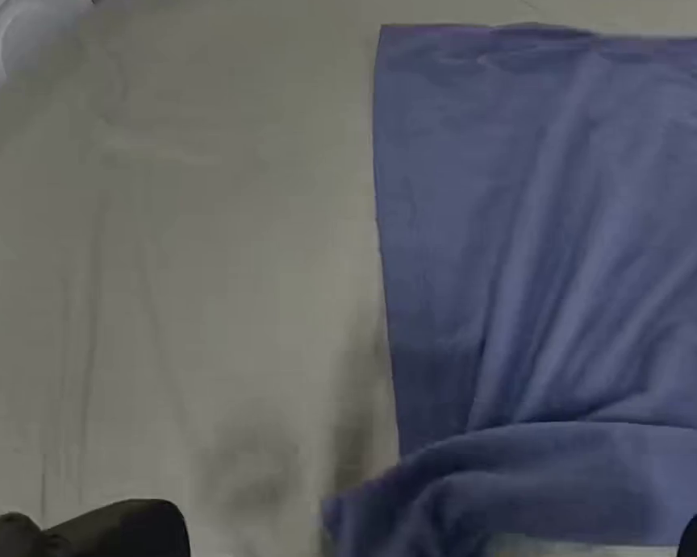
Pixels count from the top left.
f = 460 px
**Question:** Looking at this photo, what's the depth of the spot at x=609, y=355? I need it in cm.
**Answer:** roughly 17.2 centimeters

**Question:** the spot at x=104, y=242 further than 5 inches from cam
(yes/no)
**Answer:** yes

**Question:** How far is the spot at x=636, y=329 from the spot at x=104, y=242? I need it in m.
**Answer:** roughly 0.306 meters

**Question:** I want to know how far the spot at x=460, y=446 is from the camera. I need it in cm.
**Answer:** roughly 15.2 centimeters

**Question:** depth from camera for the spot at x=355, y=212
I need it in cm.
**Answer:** roughly 25.1 centimeters

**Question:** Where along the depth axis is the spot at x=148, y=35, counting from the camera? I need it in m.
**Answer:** roughly 0.527 meters

